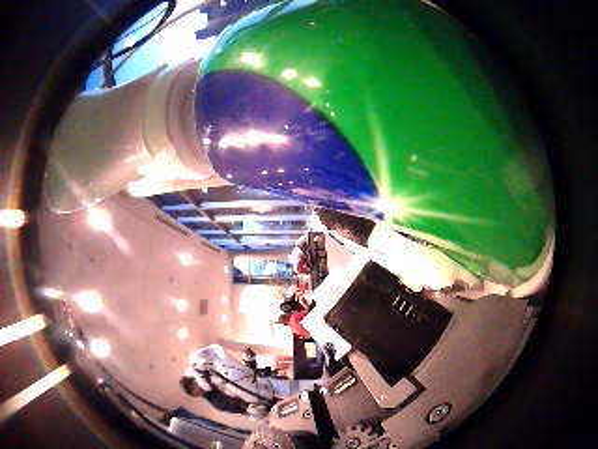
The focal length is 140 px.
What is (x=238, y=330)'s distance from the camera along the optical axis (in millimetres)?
4676

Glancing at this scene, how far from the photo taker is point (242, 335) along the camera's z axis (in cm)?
455.0
